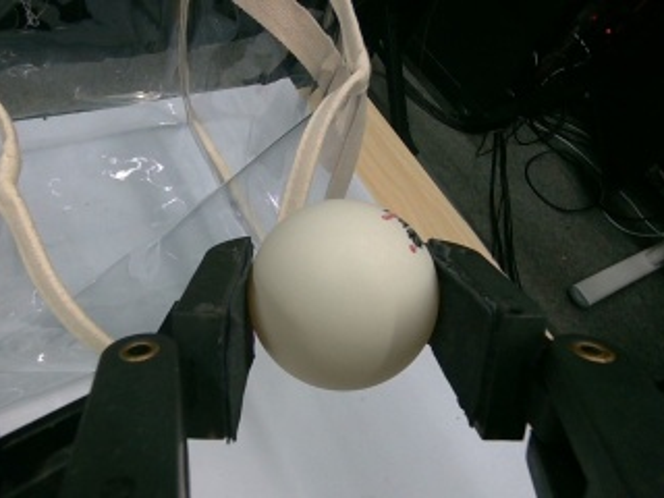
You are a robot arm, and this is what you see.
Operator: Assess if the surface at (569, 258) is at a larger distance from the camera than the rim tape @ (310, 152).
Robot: Yes
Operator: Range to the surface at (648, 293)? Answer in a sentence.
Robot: That's 139cm.
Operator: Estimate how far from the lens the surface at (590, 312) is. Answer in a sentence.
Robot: It's 129cm away.
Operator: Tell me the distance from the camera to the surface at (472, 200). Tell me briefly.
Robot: 139cm from the camera.
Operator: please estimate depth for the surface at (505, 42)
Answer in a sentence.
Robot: It's roughly 137cm from the lens.
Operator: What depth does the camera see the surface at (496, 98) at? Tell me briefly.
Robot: Around 150cm.
